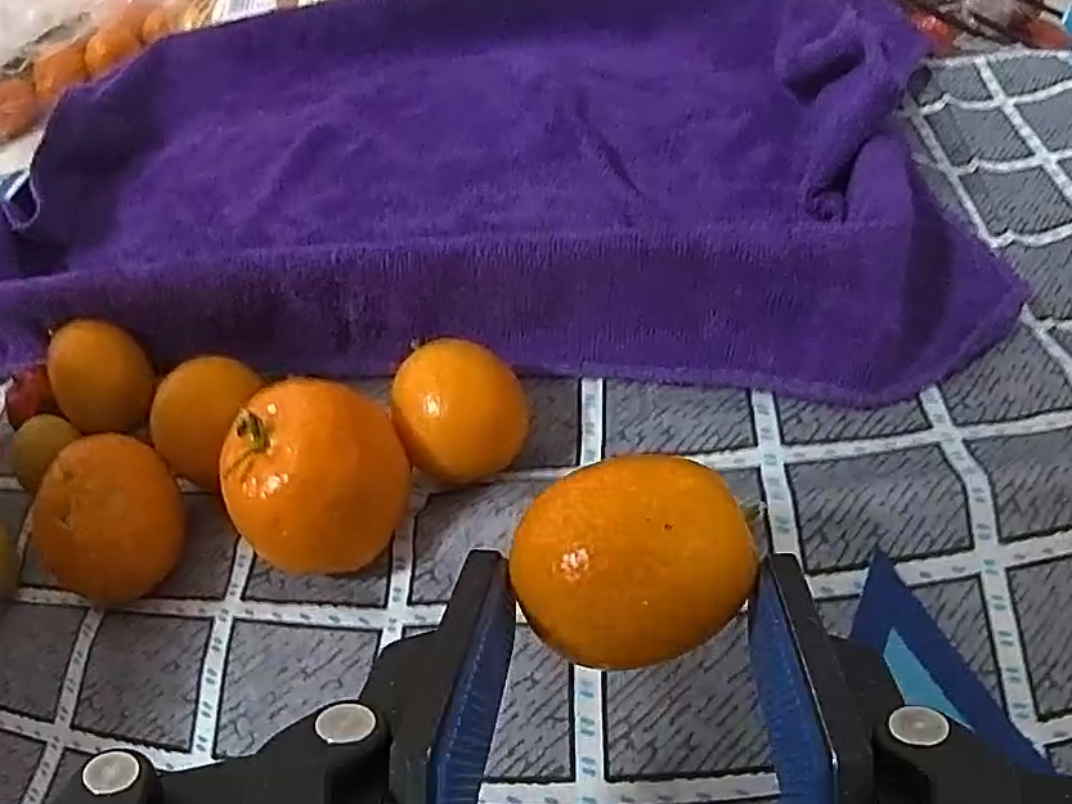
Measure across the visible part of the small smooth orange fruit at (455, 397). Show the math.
Physical size ≈ 3.3 cm
Opposite edges: (436, 339), (482, 477)
Apparent size = √((482 − 436)² + (477 − 339)²) = 145 px
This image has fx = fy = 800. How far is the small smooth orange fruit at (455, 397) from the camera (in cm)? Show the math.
Depth = focal length × physical size / apparent size = 800 × 3.3 / 145 = 18.2 cm
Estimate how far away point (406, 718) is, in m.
0.074
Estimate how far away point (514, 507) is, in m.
0.178
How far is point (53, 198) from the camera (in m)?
0.264
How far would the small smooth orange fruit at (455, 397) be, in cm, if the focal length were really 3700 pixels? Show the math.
Depth = focal length × physical size / apparent size = 3700 × 3.3 / 145 = 84.2 cm
